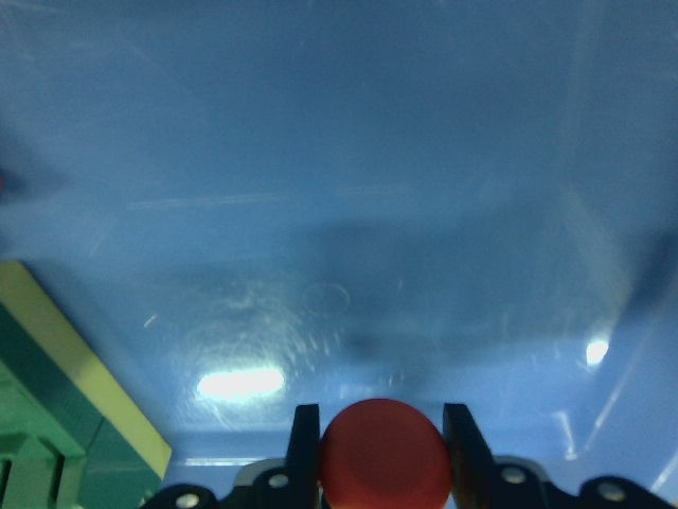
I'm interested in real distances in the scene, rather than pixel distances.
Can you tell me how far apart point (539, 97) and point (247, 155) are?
0.247 feet

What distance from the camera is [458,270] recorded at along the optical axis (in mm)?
156

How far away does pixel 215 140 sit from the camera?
0.129 m

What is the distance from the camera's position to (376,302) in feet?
0.544

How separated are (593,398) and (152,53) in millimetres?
199

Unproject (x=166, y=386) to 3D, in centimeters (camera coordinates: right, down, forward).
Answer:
(-7.1, 5.2, 19.8)

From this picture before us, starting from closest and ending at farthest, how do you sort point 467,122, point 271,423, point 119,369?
point 467,122
point 119,369
point 271,423

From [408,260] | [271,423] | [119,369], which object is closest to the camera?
[408,260]

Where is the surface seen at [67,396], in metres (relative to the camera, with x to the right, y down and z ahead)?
(-0.093, 0.047, 0.167)

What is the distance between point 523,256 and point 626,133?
44 mm

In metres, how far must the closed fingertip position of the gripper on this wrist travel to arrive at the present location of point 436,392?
0.046

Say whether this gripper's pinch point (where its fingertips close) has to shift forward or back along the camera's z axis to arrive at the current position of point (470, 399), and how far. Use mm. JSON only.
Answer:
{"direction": "forward", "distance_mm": 41}

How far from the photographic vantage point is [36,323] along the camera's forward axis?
15.7cm

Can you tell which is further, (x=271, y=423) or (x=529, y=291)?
(x=271, y=423)

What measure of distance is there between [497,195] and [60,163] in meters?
0.121

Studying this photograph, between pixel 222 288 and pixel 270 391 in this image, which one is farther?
pixel 270 391

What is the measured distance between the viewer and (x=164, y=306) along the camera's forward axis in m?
0.169

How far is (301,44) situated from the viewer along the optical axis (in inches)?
4.43

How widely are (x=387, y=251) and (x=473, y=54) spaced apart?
0.062 meters

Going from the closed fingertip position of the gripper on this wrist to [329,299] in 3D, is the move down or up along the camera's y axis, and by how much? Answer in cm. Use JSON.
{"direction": "up", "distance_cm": 4.3}

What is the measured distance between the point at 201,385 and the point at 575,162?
15.6 cm

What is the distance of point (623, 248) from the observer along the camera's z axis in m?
0.150

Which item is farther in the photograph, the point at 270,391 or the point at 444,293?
the point at 270,391

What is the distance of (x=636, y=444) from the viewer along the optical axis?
20.1 cm

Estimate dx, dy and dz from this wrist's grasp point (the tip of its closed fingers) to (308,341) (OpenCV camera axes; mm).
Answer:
(-25, -26, 19)

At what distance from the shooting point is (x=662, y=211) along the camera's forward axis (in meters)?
0.141

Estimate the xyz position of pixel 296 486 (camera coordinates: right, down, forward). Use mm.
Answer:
(-10, 51, 110)
